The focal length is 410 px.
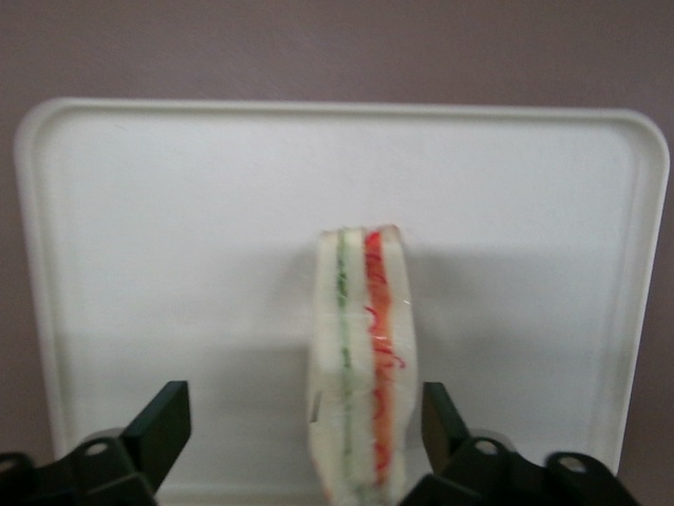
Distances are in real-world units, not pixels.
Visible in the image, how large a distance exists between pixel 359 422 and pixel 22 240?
235 mm

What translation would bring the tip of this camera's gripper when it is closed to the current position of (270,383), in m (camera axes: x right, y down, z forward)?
(-0.035, 0.031, 0.110)

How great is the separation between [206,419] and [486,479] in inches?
9.05

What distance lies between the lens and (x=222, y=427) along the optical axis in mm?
279

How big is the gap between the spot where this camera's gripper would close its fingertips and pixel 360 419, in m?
0.033

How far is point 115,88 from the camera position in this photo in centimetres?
23.7

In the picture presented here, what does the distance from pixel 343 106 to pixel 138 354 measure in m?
0.205

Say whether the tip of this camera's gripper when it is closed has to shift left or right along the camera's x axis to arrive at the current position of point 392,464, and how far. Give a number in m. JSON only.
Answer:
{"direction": "right", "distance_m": 0.035}

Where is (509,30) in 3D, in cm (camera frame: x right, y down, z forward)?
(9.8, -13.2, 23.4)

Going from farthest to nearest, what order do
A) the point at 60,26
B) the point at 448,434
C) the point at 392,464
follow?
the point at 60,26 → the point at 392,464 → the point at 448,434

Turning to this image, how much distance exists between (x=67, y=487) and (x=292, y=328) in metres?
0.174

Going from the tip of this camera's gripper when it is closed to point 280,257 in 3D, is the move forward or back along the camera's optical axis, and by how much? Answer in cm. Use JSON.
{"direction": "forward", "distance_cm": 9.3}

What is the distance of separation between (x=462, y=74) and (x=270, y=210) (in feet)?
0.458

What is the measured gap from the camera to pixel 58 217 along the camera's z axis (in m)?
0.248

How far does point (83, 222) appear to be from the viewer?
25.0 centimetres

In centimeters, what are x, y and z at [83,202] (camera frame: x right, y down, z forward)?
(-15.6, -3.4, 24.8)

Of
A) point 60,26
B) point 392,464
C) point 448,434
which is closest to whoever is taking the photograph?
point 448,434

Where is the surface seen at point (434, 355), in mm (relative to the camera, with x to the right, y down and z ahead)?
(63, 65, 271)

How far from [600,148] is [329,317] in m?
0.196

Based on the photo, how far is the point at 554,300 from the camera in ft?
0.871

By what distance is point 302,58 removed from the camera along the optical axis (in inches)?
9.28

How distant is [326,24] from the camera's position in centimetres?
23.2

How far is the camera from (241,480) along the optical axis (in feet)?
0.942

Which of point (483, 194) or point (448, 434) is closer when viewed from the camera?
point (448, 434)

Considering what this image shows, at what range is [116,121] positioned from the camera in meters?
0.239

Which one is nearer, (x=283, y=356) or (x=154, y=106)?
(x=154, y=106)
